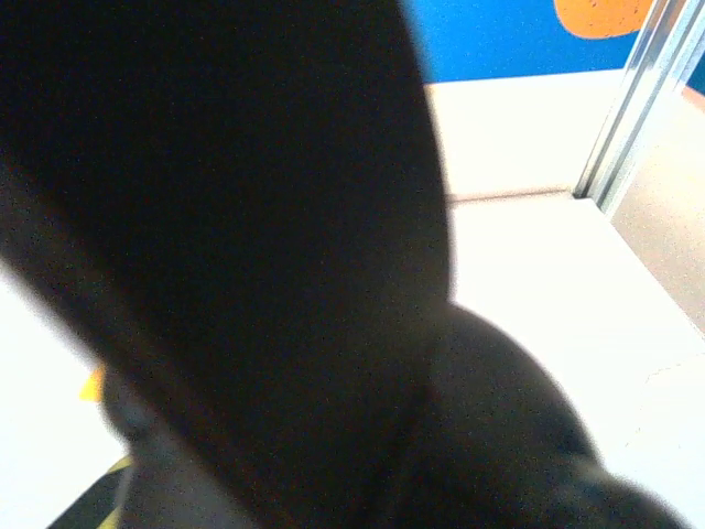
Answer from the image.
Q1. Which is nearer to the camera, would you say: the point at (534, 334) or the point at (643, 247)? Answer in a sentence.
A1. I'd say the point at (534, 334).

Q2. What distance separates the point at (539, 143) from the camera? Roughly is fine. Tell me briefly.
A2. Roughly 471 mm.

Q3. Can you tell me whether the point at (603, 328) or the point at (564, 186) is closer to the camera? Answer in a sentence.
A3. The point at (603, 328) is nearer.

Q4. Give me the direct distance from the point at (678, 212) to the point at (461, 137). Roughly is fine. Tell me briefly.
A4. About 220 mm.

